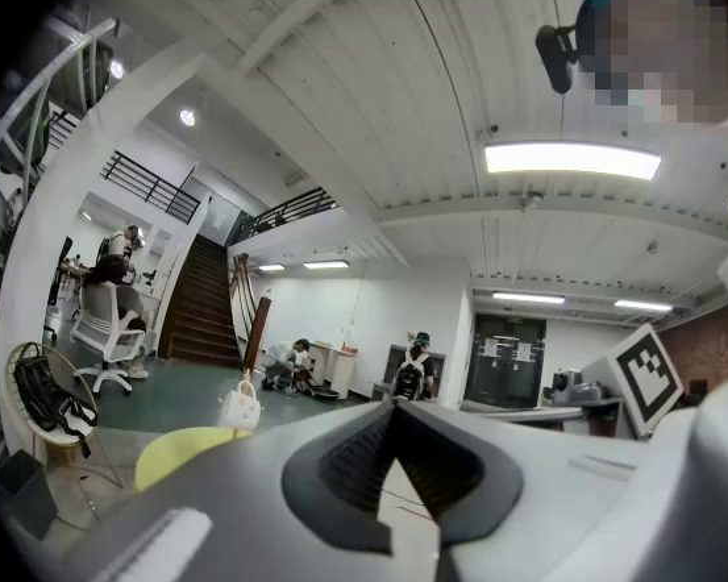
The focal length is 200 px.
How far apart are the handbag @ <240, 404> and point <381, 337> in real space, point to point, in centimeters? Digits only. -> 288.7
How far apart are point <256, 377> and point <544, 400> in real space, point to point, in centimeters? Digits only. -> 588.1
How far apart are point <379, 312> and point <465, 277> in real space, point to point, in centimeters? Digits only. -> 155.4
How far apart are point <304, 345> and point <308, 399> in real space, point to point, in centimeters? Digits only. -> 90.2
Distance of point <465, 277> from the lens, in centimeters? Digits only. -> 289.9
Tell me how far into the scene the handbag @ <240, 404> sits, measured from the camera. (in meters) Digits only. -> 0.434
